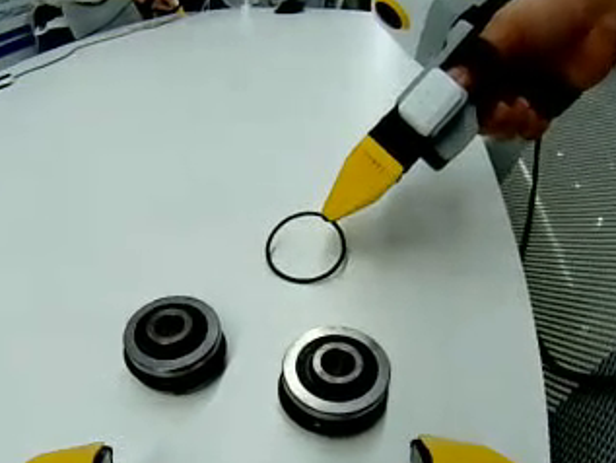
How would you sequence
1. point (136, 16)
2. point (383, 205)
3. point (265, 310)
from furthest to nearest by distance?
point (136, 16) → point (383, 205) → point (265, 310)

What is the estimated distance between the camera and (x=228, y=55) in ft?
2.251

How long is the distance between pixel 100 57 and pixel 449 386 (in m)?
0.941

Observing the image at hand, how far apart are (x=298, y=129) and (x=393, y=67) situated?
32.8cm

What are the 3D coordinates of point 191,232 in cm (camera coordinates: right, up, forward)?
(-7.1, 0.0, 24.7)

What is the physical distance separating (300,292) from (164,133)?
0.253 meters

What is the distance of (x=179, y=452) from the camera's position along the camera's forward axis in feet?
0.441

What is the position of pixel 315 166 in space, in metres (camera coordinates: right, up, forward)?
(0.007, 0.051, 0.322)

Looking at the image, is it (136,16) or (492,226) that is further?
(136,16)

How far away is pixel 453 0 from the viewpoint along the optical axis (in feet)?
0.632

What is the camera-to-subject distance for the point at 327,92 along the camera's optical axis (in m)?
0.491

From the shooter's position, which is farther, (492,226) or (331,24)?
(331,24)

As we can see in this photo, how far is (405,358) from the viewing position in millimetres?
176

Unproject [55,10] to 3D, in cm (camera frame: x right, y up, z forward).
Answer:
(-93.8, 88.4, 121.3)

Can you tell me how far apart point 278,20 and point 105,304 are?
1151 mm

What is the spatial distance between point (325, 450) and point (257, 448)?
0.084ft

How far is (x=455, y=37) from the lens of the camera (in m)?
0.191

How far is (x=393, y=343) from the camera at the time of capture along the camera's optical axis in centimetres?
18.3

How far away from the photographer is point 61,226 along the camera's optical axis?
0.251 m

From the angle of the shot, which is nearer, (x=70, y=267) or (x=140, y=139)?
(x=70, y=267)

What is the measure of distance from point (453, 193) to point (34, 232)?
307mm

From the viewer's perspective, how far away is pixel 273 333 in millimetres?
186

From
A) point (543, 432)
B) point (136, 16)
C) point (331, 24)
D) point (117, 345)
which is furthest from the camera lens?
point (136, 16)
